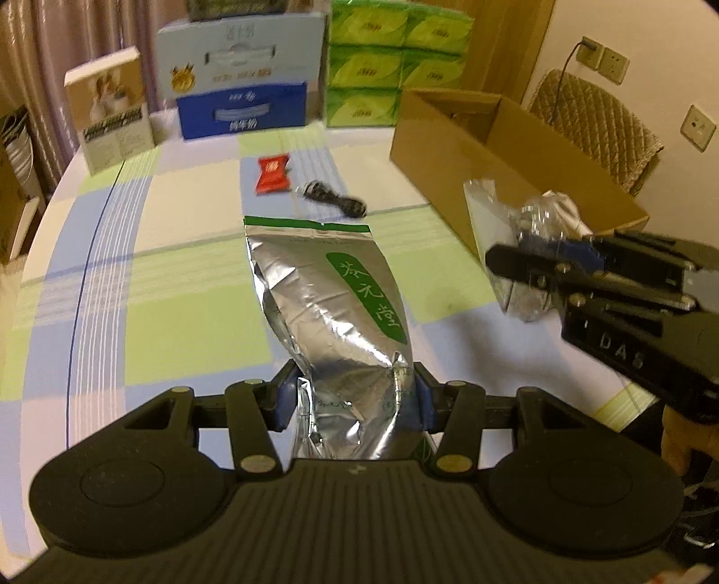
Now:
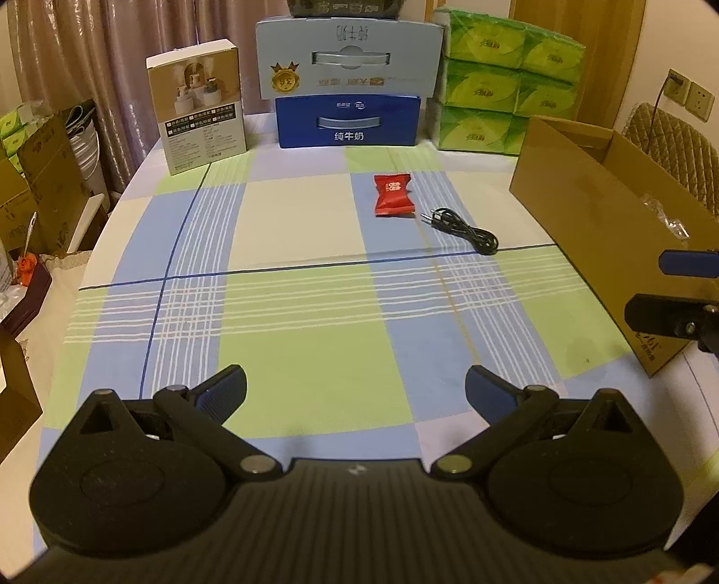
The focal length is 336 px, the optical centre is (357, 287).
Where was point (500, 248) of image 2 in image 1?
[370, 211]
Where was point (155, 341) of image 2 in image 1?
[79, 317]
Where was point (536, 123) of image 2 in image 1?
[407, 96]
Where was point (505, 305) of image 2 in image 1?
hidden
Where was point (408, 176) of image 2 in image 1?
[286, 156]
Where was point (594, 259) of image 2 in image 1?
[461, 214]
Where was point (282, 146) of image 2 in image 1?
[185, 139]
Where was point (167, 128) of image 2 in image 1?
[85, 135]
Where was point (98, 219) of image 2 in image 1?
[35, 221]
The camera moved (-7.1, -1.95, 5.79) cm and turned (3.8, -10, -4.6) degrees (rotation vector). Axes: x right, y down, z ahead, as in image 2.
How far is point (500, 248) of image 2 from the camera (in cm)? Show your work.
Match in image 1: (370, 211)
Lens distortion: too large to triangulate
Depth ≈ 37.4 cm
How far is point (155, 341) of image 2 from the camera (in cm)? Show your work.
Match in image 1: (79, 317)
Lens distortion: too large to triangulate
Depth ≈ 26.9 cm
